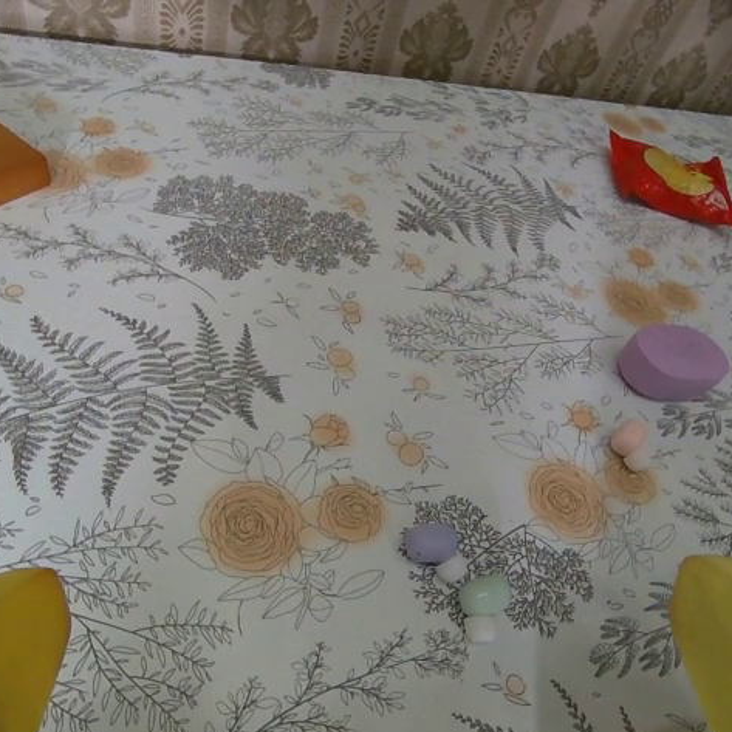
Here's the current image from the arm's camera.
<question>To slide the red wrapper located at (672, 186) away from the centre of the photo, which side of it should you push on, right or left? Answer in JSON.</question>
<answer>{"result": "left"}</answer>
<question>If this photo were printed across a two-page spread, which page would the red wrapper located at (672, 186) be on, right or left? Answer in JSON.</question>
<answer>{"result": "right"}</answer>
